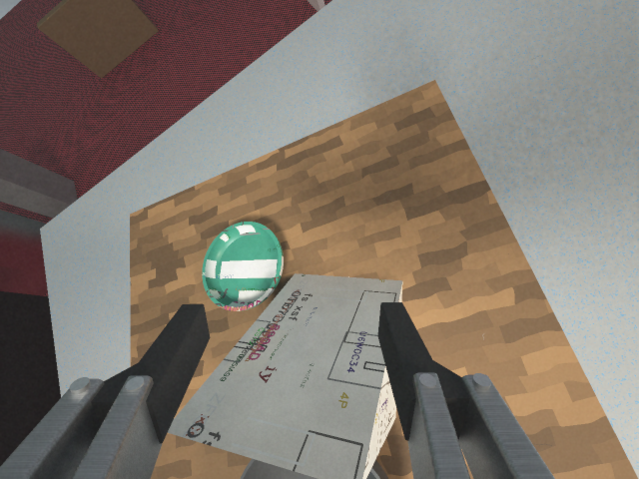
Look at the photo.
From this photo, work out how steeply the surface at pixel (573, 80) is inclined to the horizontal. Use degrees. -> 0 deg.
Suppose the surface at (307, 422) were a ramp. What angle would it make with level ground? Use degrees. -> 51 deg.
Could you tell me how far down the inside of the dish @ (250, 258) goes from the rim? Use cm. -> 1.3 centimeters.
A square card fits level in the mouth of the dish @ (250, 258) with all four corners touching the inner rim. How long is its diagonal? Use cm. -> 8.5 centimeters.
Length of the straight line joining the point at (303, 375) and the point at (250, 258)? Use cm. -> 16.9 centimeters.
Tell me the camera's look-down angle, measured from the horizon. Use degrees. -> 64 deg.
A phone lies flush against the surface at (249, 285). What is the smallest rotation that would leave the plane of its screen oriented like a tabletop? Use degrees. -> 0 deg.
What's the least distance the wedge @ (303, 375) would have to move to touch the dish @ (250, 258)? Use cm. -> 1.0 centimeters.
